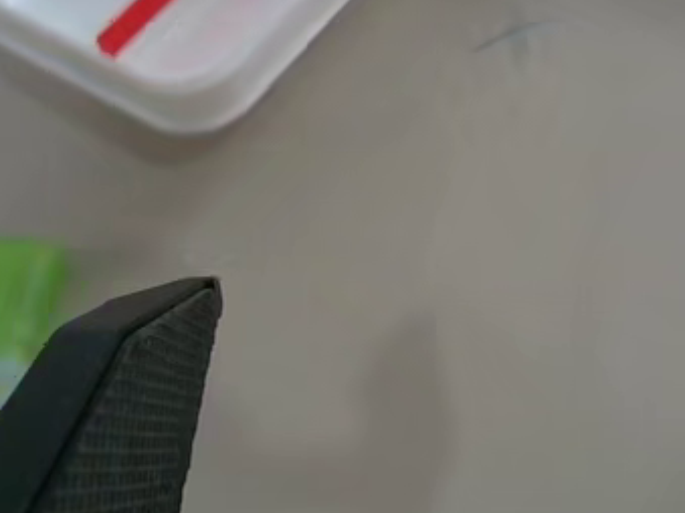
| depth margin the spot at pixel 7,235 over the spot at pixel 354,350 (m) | 0.04 |
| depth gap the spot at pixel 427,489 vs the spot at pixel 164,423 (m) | 0.11 |
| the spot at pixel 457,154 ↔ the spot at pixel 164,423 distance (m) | 0.16 |
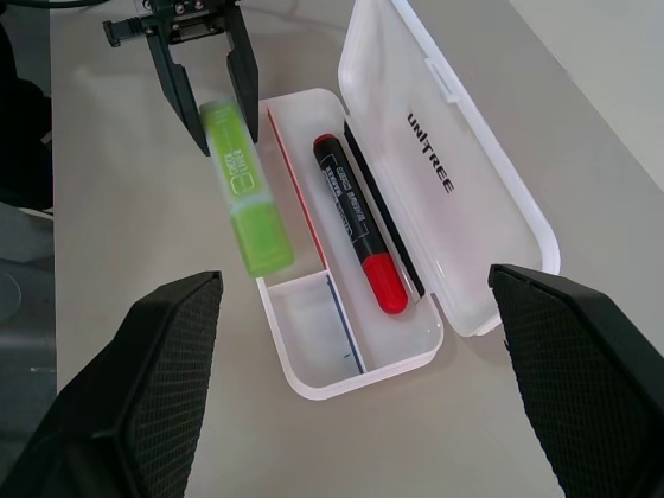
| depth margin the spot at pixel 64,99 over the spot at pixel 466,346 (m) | 0.07 |
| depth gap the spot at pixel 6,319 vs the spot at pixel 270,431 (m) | 0.14 |
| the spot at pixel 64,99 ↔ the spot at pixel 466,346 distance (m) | 0.33 |
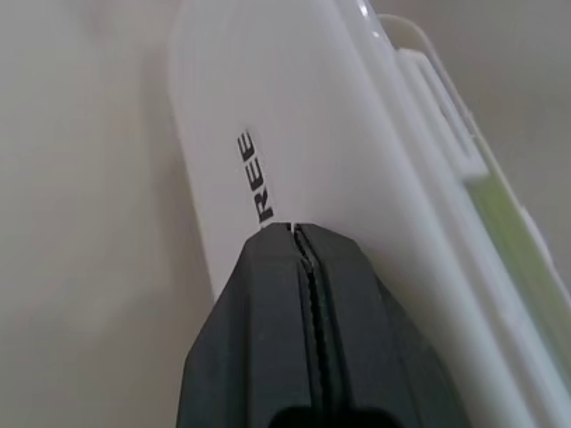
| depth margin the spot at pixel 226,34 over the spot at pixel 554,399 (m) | 0.06 |
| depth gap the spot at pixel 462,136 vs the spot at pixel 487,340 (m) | 0.02 |
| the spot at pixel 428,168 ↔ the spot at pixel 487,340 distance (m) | 0.03 |
